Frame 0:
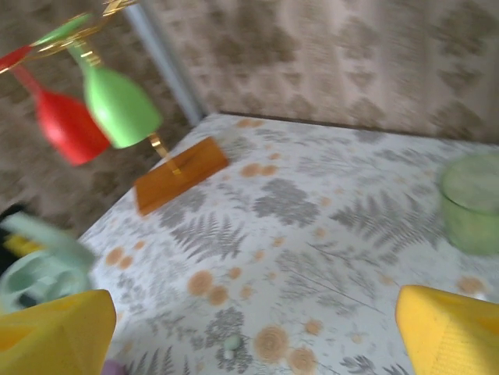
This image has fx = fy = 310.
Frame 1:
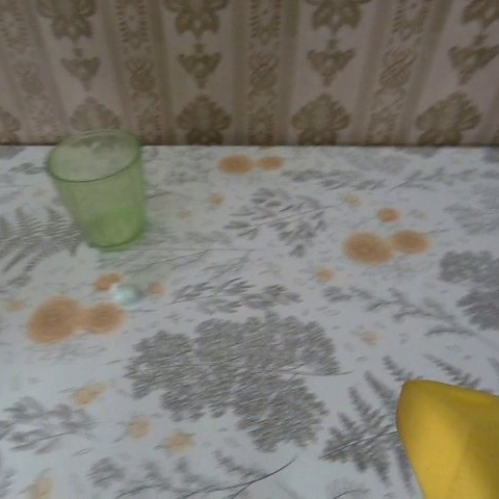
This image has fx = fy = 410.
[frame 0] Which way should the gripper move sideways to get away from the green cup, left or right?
left
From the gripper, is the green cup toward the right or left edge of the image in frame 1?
left
